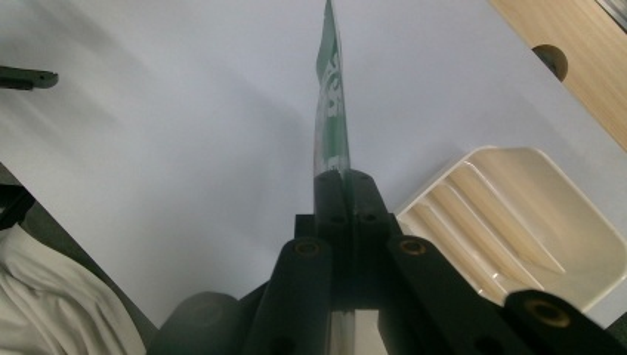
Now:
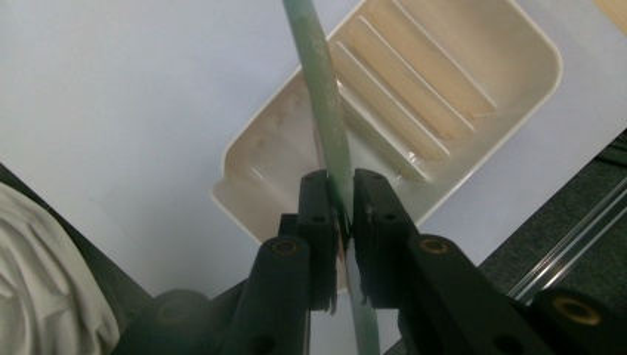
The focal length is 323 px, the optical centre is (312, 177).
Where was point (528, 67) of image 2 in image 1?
[595, 244]
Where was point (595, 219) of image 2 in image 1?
hidden
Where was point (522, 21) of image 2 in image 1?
[595, 214]
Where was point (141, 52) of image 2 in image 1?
[237, 178]
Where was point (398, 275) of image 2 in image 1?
on the gripper
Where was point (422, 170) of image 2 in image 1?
hidden
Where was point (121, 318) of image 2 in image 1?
out of view
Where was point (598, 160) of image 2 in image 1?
hidden
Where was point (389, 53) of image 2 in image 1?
[467, 209]
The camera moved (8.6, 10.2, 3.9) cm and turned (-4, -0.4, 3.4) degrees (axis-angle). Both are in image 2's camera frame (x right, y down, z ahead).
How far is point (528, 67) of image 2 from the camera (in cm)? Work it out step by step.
Match in image 1: (595, 244)
Lens distortion: small
With the camera's turn undone = (595, 244) rotated by (4, 0.4, -3.4) degrees = (599, 204)
Parallax in y = 204 - 67 = 137 px
Pixels from centre = 204 - 177 = 27 px
Depth = (focal length × move down - pixels from centre × move ahead) / parallax = (323 × 10.2 - 27 × 3.9) / 137 = (3294.6 - 105.3) / 137 = 3189.3 / 137 = 23.3 cm
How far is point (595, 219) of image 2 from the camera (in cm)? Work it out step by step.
Match in image 1: hidden, so can't triangulate
Estimated depth ≈ 100.7 cm
